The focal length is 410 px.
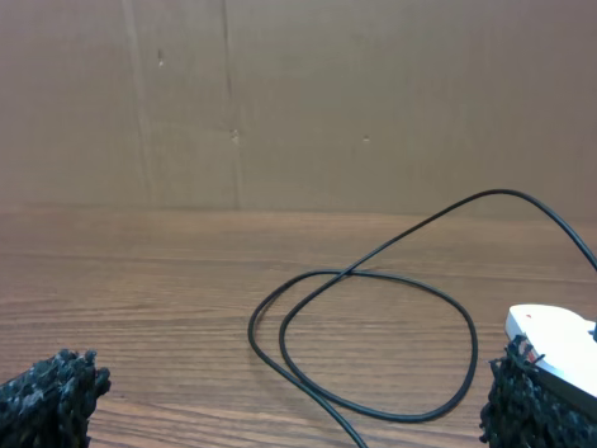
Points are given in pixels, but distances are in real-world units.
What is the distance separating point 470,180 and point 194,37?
43.9 cm

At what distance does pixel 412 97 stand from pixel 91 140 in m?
0.49

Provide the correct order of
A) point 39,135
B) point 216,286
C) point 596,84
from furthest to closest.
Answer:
point 39,135
point 596,84
point 216,286

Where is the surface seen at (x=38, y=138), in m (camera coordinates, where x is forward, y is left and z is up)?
(0.653, 0.416, 0.136)

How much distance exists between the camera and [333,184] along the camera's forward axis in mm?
624

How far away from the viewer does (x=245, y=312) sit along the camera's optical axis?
41.9 cm

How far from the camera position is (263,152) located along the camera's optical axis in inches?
24.31

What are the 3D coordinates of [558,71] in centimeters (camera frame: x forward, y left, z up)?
(52.2, -33.2, 19.4)

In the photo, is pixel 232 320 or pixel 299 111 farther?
pixel 299 111

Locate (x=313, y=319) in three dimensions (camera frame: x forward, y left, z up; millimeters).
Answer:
(406, -15, -94)

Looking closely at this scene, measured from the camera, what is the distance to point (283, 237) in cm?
56.4

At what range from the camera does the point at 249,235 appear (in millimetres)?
574

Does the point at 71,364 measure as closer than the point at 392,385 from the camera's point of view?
Yes

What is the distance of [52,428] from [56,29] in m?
0.67

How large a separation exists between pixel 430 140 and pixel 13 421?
1.910ft

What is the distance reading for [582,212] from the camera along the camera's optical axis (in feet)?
1.95

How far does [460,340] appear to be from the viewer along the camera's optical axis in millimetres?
373

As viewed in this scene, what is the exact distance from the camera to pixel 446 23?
517mm

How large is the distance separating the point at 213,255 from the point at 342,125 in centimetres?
25.7

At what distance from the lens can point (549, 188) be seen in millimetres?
586

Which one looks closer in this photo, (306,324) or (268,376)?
(268,376)

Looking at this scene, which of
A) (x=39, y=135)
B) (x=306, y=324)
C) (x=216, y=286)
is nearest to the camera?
(x=306, y=324)

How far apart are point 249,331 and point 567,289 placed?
343 mm
